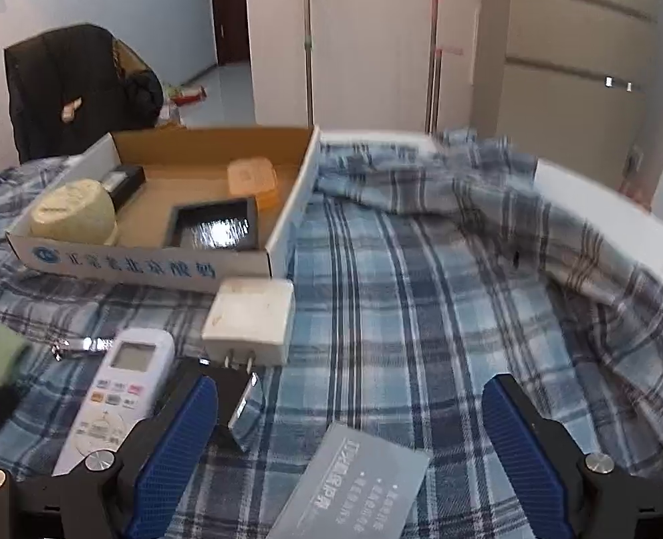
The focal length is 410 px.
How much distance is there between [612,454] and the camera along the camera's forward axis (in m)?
0.160

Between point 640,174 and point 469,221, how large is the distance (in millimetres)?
1603

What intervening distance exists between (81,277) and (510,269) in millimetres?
319

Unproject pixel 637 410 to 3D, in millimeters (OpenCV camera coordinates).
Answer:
(167, 78, 170)

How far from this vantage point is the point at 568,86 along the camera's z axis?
1030 mm

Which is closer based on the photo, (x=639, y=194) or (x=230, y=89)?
(x=639, y=194)

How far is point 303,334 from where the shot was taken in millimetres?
237

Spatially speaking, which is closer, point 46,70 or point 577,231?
point 577,231

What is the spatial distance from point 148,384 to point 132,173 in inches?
9.83

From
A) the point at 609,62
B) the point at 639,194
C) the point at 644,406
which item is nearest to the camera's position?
the point at 644,406

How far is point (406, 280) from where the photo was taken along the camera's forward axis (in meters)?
0.271

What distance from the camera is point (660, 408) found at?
0.159 m

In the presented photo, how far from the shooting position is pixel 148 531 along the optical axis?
0.062m

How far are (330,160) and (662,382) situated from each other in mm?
343

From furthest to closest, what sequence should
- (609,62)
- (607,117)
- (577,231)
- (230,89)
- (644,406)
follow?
1. (230,89)
2. (607,117)
3. (609,62)
4. (577,231)
5. (644,406)

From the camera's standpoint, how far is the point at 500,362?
0.215 meters

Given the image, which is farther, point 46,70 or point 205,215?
point 46,70

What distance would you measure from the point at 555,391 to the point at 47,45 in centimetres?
171.5

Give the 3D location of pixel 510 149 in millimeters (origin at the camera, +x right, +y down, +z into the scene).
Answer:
(167, -113, 348)

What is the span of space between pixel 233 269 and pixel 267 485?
5.05 inches

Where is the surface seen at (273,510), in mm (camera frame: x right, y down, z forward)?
(-26, 105, 157)

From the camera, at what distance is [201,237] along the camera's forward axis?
29.2 cm

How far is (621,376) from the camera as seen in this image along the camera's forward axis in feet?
0.606
